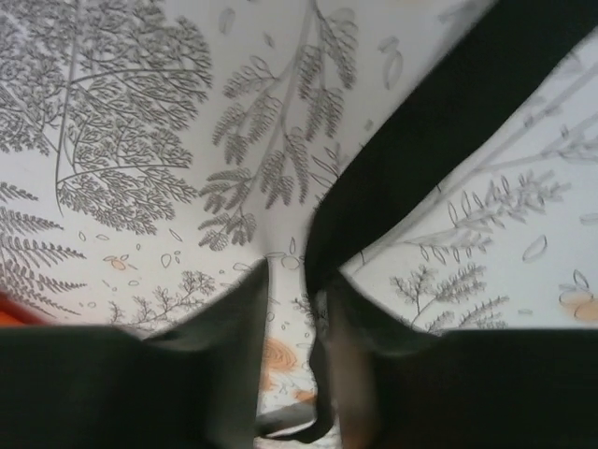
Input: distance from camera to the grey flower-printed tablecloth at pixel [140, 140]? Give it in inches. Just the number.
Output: 5.0
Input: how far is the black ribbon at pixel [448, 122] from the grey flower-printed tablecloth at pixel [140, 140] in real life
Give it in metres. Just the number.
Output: 0.100
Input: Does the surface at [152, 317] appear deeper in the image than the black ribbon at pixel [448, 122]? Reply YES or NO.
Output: YES.
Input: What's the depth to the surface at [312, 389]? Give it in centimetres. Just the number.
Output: 23.1
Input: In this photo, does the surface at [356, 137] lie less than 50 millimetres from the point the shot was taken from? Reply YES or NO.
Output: NO.
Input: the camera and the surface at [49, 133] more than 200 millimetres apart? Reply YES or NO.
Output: NO.
